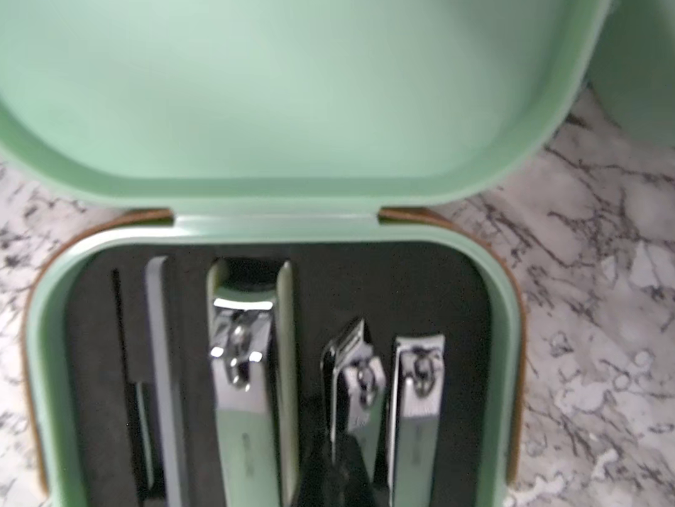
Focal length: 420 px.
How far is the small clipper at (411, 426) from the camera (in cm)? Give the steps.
Actual size ≈ 1.2 cm
Opposite edges: (388, 425), (437, 429)
Apparent size = √((437 - 388)² + (429 - 425)²) = 49 px
Distance = focal length · actual size / apparent size = 420 · 1.2 / 49 = 10.3 cm
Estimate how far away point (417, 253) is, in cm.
9.3
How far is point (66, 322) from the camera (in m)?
0.093
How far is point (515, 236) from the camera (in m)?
0.113
